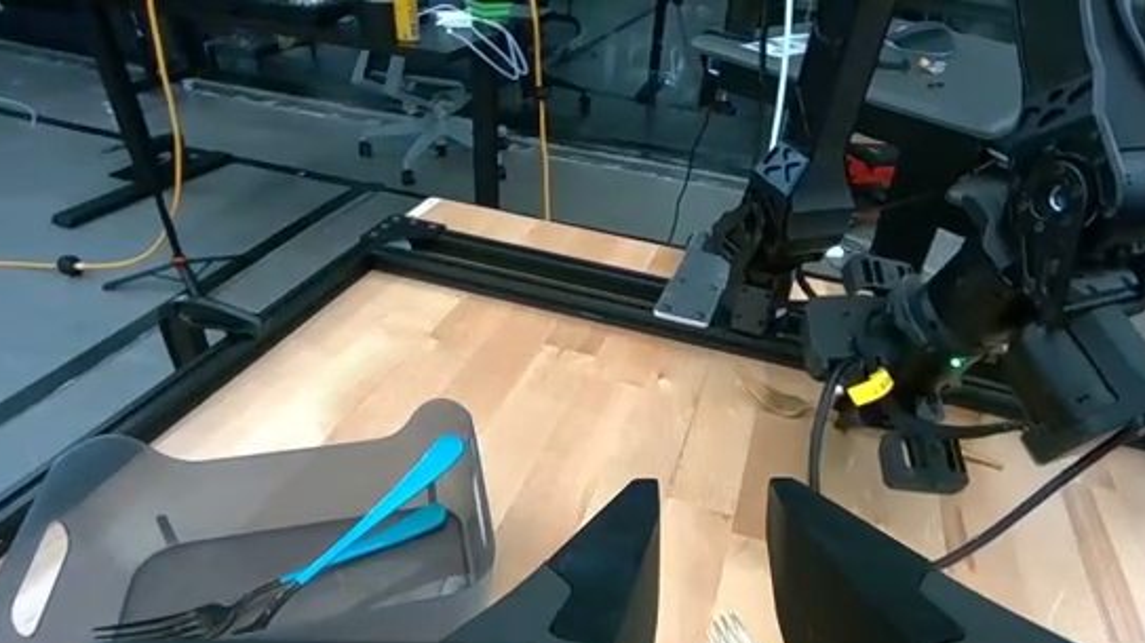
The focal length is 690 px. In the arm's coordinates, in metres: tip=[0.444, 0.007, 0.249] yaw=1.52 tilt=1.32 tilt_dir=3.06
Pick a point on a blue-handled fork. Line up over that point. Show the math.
Blue-handled fork: at (367, 536)
Spot straight below the gripper: below the image
Error right in the image ≈ -0.137 m
Error up in the image ≈ 0.183 m
Image right, in the arm's axes = (cos(yaw), sin(yaw)) = (cos(1.52), sin(1.52)) = (0.051, 0.999)
Image up, in the arm's axes = (-sin(yaw), cos(yaw)) = (-0.999, 0.051)
Move = error right × image right + error up × image up = -0.137 × (0.051, 0.999) + 0.183 × (-0.999, 0.051) = (-0.190, -0.128) m
Goal = tip + move = (0.444, 0.007) + (-0.190, -0.128) = (0.254, -0.121) m
Length of the move = √((-0.190)² + (-0.128)²) = 0.229 m
Already lined up (within 0.02 m)? 0.229 ≥ 0.02, so no
